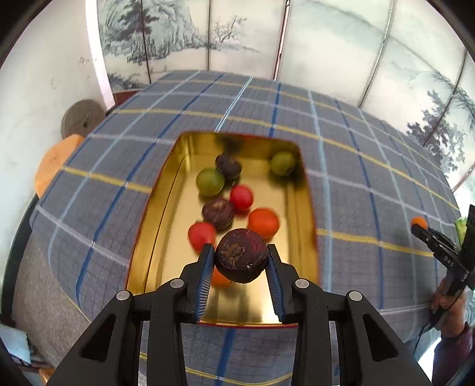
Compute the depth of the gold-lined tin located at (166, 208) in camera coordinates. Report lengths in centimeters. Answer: 22.5 centimeters or so.
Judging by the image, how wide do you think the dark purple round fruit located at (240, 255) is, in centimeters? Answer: About 3.3 centimeters, judging by the image.
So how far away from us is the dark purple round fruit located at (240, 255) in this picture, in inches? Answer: That's 4.1 inches.
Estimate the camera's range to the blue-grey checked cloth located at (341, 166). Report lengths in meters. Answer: Close to 0.304 meters.
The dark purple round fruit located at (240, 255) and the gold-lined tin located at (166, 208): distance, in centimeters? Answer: 15.4 centimeters or so.
